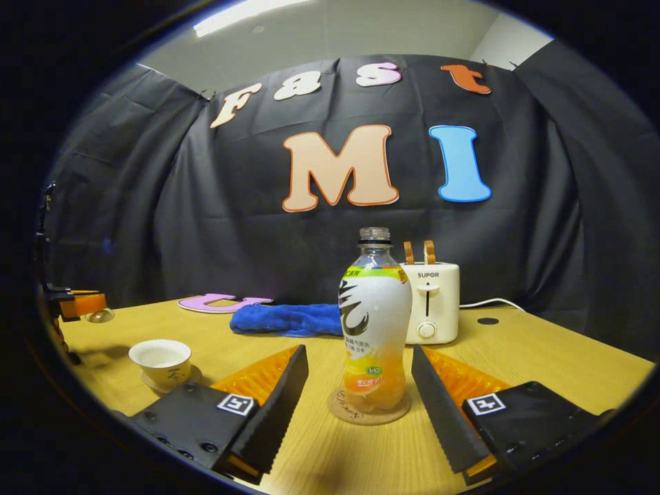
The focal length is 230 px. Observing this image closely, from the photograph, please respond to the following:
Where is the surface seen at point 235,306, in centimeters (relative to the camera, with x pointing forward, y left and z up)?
(71.4, 34.4, -23.0)

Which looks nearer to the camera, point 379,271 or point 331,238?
point 379,271

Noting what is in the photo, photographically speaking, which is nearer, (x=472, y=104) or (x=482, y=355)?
(x=482, y=355)

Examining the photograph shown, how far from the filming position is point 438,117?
23.06 inches

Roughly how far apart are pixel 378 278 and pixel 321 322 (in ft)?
1.116

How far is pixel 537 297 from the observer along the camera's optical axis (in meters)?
0.466

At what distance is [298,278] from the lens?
79.1 centimetres

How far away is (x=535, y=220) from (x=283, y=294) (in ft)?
3.129

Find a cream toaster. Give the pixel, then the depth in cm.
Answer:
(431, 303), 35.2 cm

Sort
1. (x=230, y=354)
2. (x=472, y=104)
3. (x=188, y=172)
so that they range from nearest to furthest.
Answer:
(x=230, y=354), (x=472, y=104), (x=188, y=172)

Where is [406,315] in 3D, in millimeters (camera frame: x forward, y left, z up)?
(172, -64, -66)

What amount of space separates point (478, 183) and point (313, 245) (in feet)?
1.958

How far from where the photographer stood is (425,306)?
35.4 cm

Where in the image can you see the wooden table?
[563,372]

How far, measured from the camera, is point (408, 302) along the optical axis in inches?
6.76

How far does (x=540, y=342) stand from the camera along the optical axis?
24.1 cm

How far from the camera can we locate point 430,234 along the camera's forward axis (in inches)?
24.40

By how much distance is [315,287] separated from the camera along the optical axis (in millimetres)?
771

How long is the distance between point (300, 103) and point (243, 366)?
102.2 centimetres
